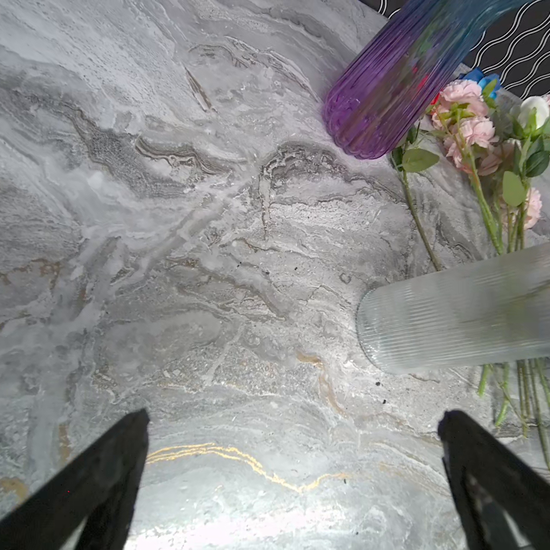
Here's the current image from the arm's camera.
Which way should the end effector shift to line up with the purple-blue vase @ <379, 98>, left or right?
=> right
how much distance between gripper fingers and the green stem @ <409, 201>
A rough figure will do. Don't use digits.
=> three hundred seventy-six millimetres
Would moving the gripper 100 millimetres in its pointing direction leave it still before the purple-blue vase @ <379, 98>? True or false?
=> true
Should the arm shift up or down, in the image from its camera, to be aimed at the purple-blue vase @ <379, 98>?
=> up
